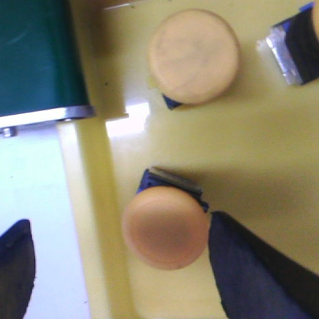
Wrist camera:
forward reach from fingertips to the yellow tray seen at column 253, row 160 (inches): 3.8
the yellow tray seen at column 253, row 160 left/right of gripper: right
